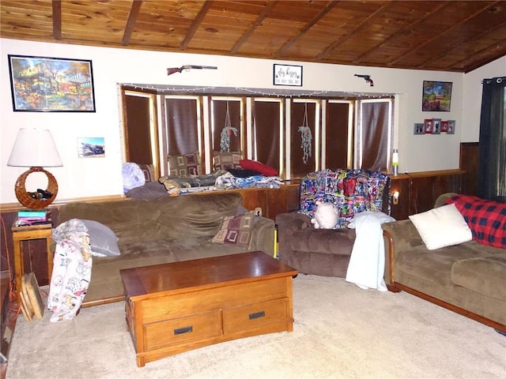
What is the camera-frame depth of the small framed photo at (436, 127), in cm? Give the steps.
Edge pixels: (437, 118), (437, 134)
Physical size across the view ~ 23.9 cm
Size in the image = 134 - 118 = 16 px
Focal length ~ 420 px
Depth = focal length * physical size / size in the image = 420 * 23.9 / 16 = 627.4 cm
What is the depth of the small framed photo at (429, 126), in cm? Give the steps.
Edge pixels: (428, 118), (428, 133)
Physical size across the view ~ 23.1 cm
Size in the image = 133 - 118 = 15 px
Depth = focal length * physical size / size in the image = 420 * 23.1 / 15 = 646.8 cm
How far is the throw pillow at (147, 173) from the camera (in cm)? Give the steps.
Edge pixels: (146, 164), (146, 182)
Physical size across the view ~ 21.6 cm
Size in the image = 182 - 164 = 18 px
Depth = focal length * physical size / size in the image = 420 * 21.6 / 18 = 504.0 cm
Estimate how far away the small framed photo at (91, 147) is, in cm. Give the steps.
Edge pixels: (77, 147), (105, 147)
Physical size across the view ~ 28.9 cm
Size in the image = 105 - 77 = 28 px
Depth = focal length * physical size / size in the image = 420 * 28.9 / 28 = 433.5 cm
